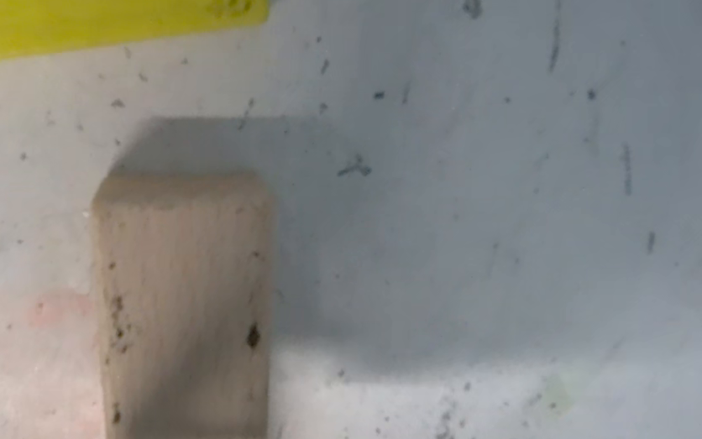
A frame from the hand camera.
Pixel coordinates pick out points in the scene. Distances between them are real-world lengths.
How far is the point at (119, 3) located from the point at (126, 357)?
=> The distance is about 5.2 cm.
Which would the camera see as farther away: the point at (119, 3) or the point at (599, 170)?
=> The point at (599, 170) is the farther one.
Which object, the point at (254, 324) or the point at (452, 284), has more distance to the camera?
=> The point at (452, 284), it's more distant.
